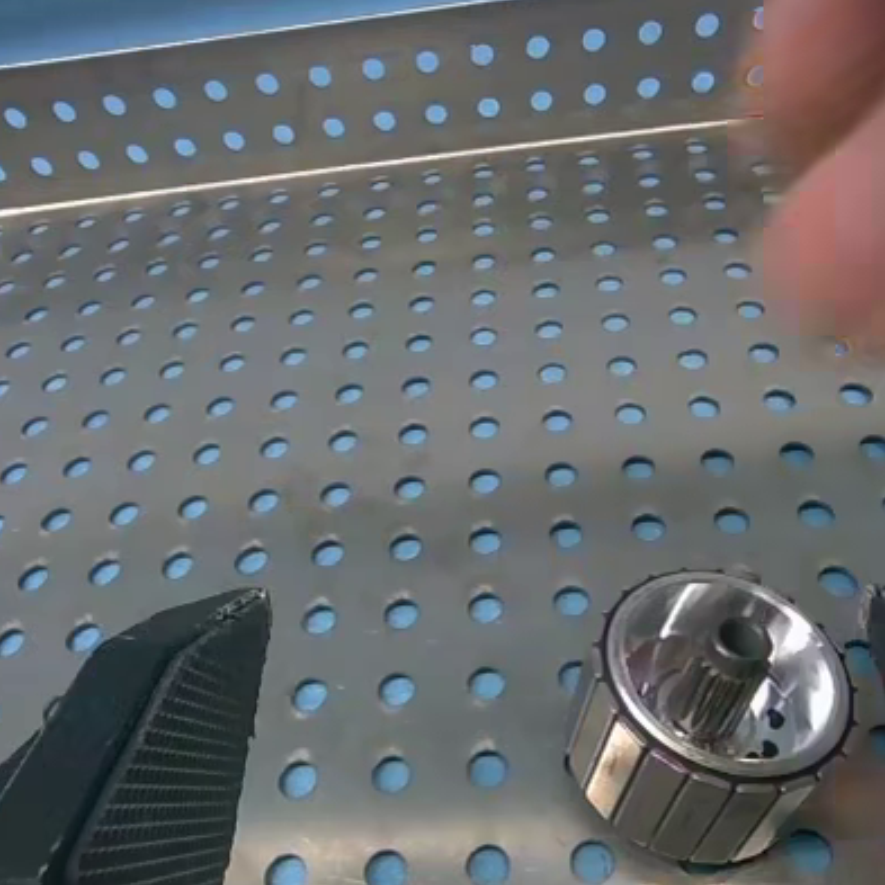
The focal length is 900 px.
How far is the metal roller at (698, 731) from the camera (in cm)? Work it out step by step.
True size ≈ 4.2 cm
Endpoints: (642, 845), (769, 591)
Size in pixels = sqrt((769 - 642)^2 + (845 - 591)^2) = 284 px
Distance = focal length * true size / size in pixels = 900 * 4.2 / 284 = 13.3 cm
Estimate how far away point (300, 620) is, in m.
0.172
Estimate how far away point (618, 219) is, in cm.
24.1
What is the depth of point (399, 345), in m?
0.220
